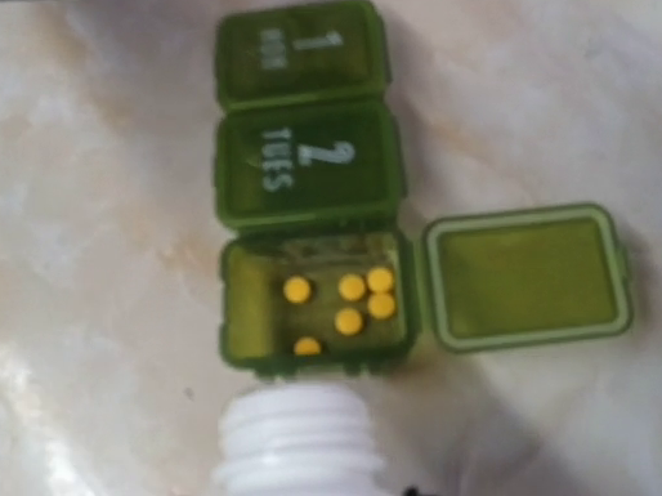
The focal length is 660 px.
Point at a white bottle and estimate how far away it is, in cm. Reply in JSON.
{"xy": [298, 438], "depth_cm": 8.4}
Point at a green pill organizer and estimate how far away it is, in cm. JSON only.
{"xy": [309, 186], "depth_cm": 13.9}
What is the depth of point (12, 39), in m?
0.205
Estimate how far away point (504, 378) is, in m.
0.139
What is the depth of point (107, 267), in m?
0.165
